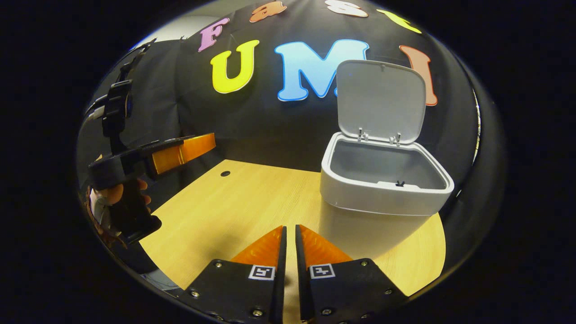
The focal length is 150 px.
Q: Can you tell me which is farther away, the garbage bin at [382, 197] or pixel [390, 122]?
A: pixel [390, 122]
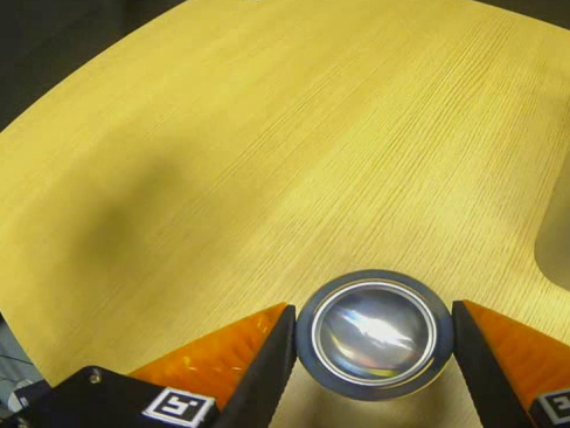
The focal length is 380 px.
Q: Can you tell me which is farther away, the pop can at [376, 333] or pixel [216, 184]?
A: pixel [216, 184]
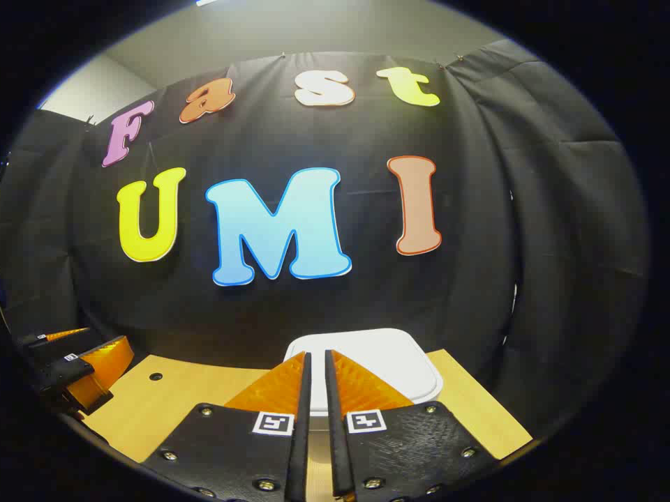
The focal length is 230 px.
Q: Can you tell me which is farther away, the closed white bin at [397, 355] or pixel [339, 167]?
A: pixel [339, 167]
